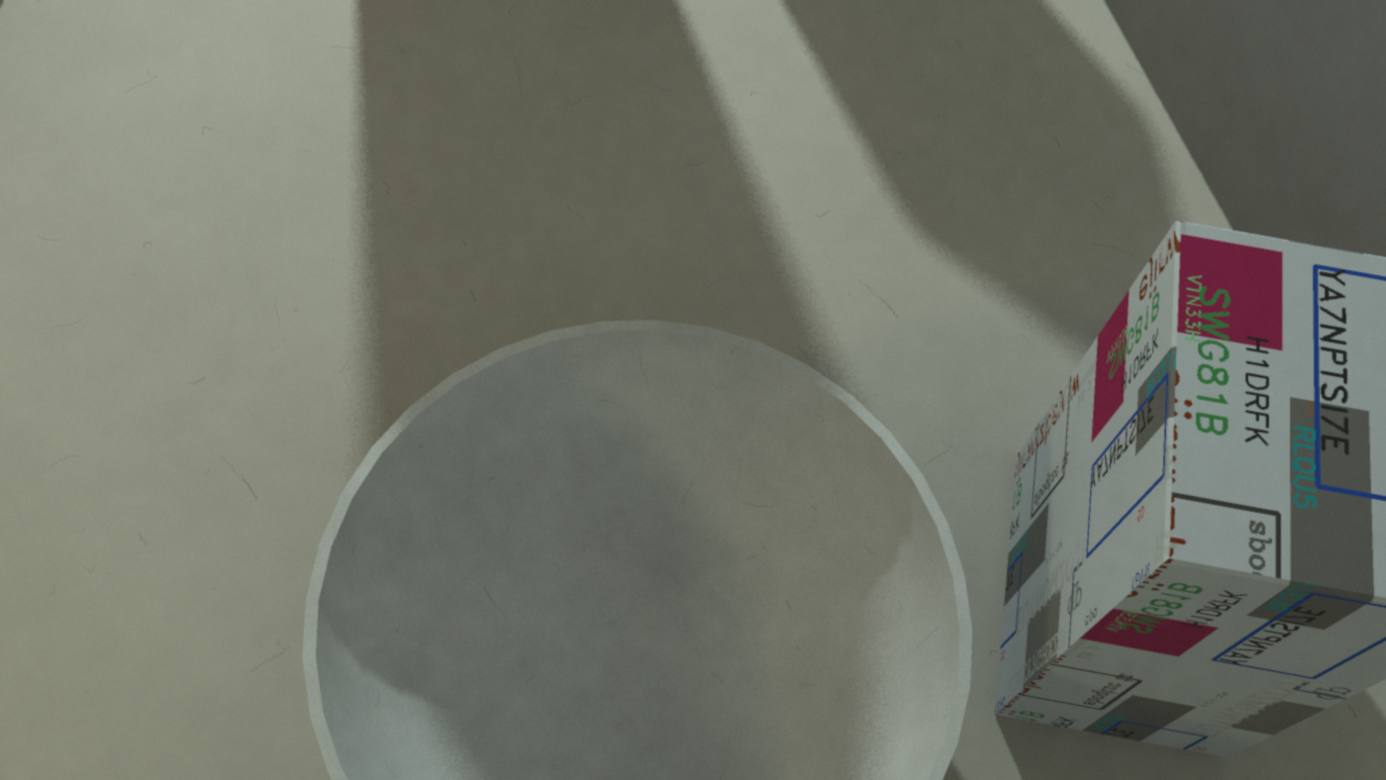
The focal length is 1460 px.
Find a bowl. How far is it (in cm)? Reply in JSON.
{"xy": [637, 576], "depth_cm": 41.0}
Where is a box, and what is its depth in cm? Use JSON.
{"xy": [1208, 503], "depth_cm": 28.6}
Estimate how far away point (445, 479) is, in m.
0.387
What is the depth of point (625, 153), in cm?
47.3
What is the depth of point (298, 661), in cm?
39.8
